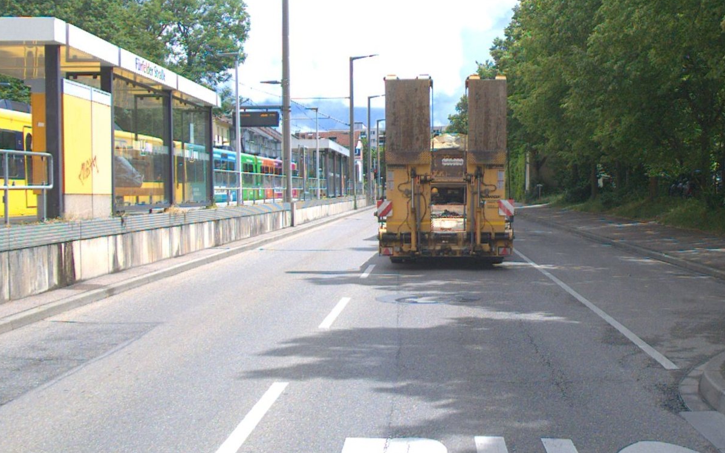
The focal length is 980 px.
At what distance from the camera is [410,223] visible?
1795cm

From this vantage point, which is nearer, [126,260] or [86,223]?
[86,223]

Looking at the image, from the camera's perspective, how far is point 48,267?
526 inches

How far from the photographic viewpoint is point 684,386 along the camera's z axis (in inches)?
301

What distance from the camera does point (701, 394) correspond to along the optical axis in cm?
741

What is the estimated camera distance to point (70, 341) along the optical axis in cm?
1031

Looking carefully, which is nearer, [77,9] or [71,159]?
[71,159]

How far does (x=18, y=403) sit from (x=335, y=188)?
44787 mm

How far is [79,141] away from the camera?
14.6m

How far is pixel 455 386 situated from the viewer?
25.5ft

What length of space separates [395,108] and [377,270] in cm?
294

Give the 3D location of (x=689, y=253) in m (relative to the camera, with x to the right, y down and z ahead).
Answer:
(7.11, 0.58, 20.79)

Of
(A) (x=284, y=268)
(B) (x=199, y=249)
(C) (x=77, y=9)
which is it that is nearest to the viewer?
(A) (x=284, y=268)

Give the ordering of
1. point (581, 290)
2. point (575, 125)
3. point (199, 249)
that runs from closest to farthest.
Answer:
point (581, 290) < point (199, 249) < point (575, 125)

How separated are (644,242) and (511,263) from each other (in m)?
6.55

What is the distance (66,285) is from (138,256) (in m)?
3.31

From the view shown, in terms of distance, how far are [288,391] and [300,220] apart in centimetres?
2993

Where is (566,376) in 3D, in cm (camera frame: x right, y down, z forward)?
(169, 119, 805)

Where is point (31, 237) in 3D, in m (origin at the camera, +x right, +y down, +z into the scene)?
(-4.13, 0.13, 12.73)

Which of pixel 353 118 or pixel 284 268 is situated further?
pixel 353 118

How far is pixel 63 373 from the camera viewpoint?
27.8ft

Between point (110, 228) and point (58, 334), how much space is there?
5126 millimetres

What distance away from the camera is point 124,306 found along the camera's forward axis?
511 inches
